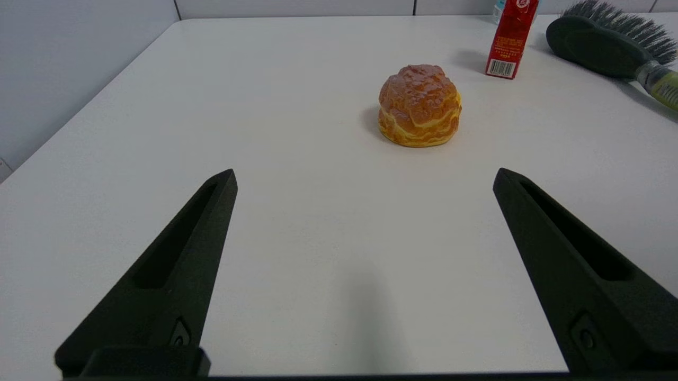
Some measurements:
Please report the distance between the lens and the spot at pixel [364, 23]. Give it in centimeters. Looks like 56.0 cm.
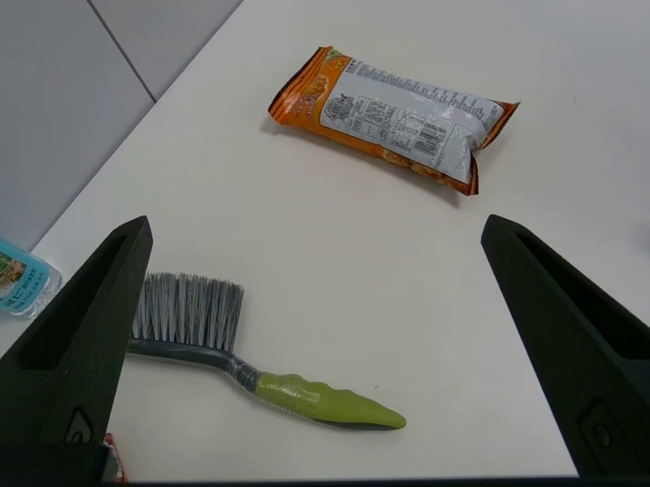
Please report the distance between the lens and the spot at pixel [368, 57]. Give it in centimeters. Looks like 49.8 cm.
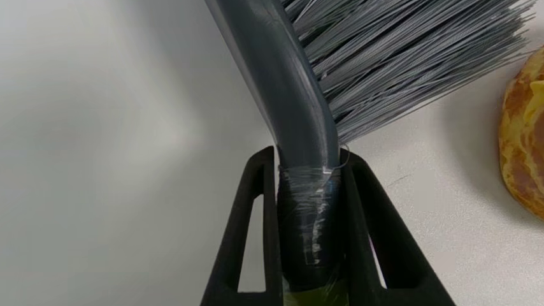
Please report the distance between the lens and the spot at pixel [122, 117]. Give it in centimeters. Looks like 17.8 cm.
